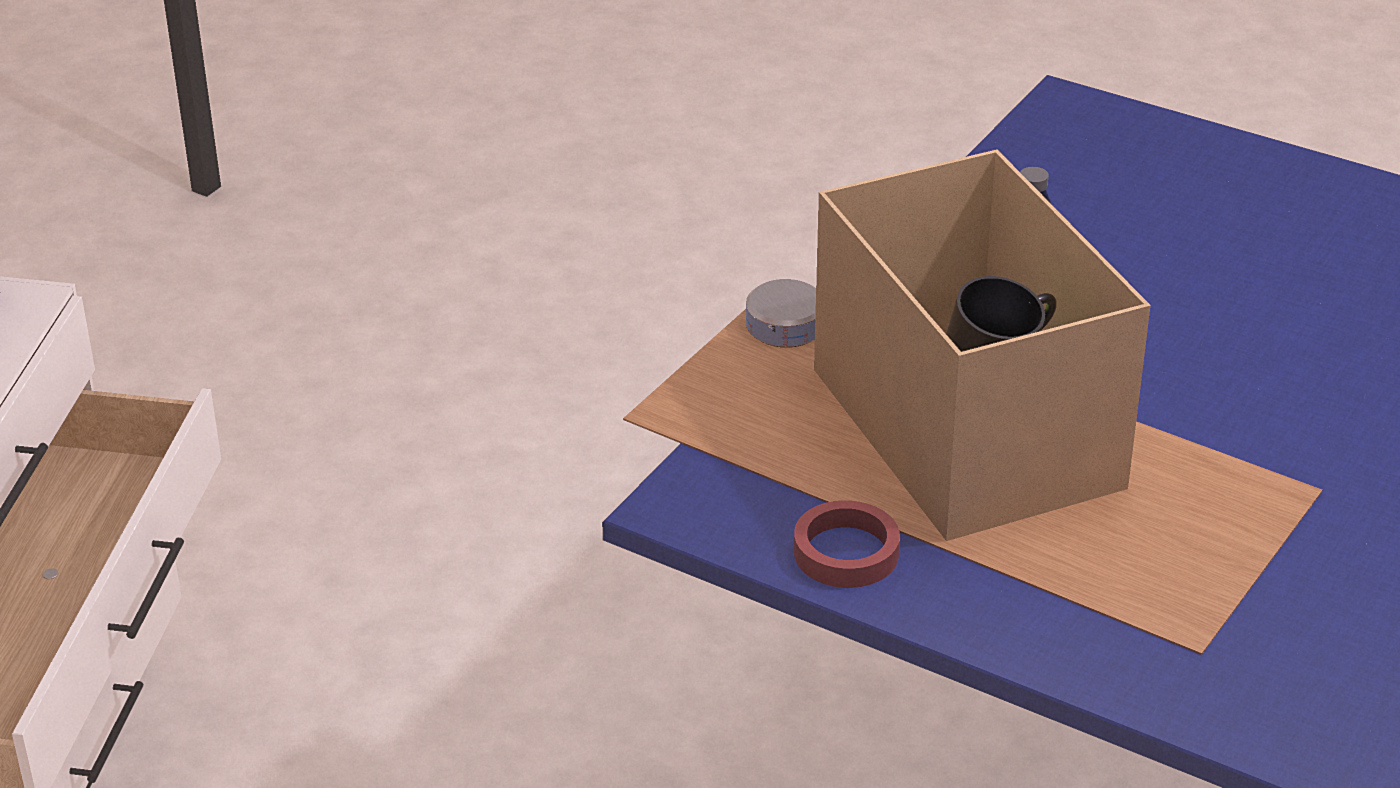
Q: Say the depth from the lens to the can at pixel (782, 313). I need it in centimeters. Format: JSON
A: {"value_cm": 270}
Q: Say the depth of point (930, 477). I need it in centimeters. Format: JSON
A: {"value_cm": 245}
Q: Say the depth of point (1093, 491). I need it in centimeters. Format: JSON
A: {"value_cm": 250}
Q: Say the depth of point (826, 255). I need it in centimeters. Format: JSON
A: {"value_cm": 257}
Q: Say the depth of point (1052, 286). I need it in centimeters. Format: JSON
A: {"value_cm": 256}
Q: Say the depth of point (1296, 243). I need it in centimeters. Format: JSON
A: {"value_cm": 287}
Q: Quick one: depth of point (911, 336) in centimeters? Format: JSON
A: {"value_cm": 242}
